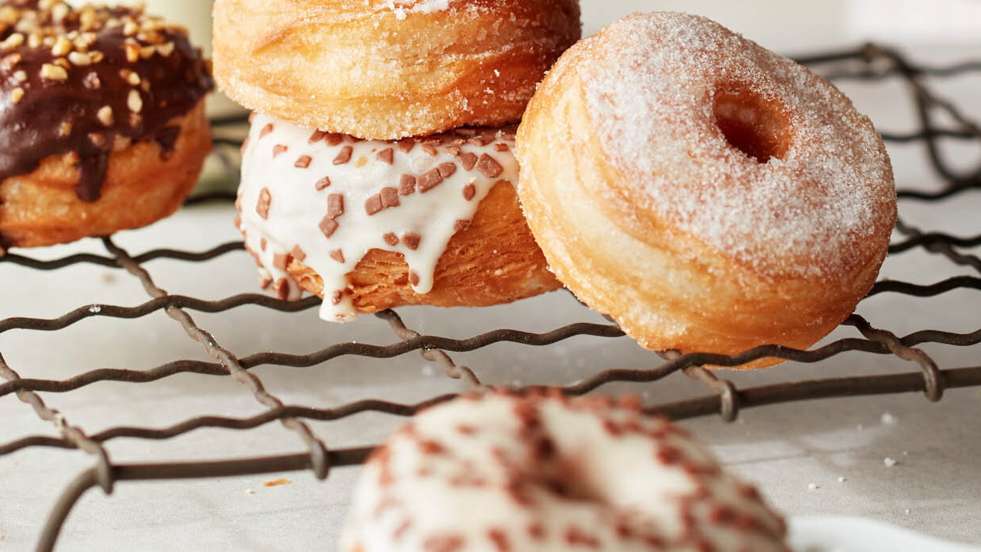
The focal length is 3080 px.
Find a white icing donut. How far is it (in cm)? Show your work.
Position in the image: (385, 217)
Edges: (238, 198), (532, 239)
Size in pixels = sqrt((532 - 238)^2 + (239 - 198)^2) = 297 px
True size: about 6.3 cm
Depth = focal length * true size / size in pixels = 3080 * 6.3 / 297 = 65.3 cm
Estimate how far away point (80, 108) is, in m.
0.654
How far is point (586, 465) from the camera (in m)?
0.517
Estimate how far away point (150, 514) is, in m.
0.599
